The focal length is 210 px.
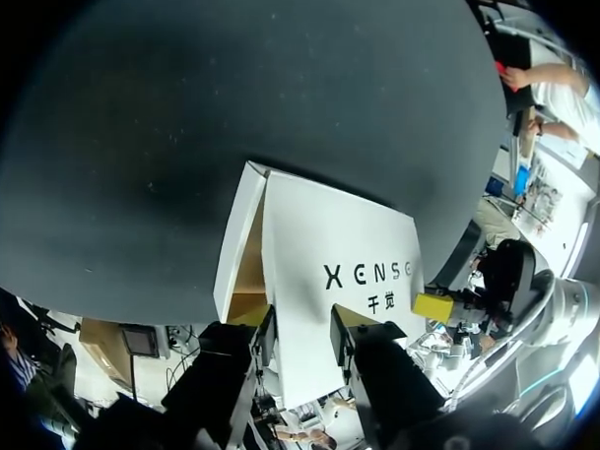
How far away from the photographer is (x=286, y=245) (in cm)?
13.0

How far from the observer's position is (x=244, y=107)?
128 mm

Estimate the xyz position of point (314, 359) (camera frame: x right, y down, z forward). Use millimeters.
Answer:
(10, 92, 120)

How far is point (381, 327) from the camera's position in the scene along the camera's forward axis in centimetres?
7.9

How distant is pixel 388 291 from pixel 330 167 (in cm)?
13.8

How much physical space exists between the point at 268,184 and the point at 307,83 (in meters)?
0.091

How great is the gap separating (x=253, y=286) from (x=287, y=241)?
3.95 inches

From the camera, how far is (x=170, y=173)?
0.127m

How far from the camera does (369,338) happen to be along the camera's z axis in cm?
7.2

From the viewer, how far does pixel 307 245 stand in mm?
140

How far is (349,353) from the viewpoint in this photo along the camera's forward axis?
7.4 centimetres

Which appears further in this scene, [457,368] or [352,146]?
[457,368]

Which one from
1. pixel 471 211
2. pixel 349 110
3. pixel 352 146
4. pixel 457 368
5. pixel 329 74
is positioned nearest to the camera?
pixel 329 74

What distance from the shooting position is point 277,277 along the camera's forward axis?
121 mm

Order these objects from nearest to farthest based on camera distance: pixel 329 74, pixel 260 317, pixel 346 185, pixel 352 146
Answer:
1. pixel 260 317
2. pixel 329 74
3. pixel 352 146
4. pixel 346 185

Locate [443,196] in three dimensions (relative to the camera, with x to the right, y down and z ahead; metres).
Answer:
(0.269, -0.057, 0.321)

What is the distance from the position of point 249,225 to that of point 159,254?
92 mm

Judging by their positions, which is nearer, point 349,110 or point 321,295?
point 321,295

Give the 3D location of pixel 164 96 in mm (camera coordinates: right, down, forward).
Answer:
(-91, -87, 97)

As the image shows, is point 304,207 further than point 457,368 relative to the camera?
No

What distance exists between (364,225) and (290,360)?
12.9 centimetres

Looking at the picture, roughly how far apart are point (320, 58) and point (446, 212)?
390mm

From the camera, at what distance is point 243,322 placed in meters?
0.091
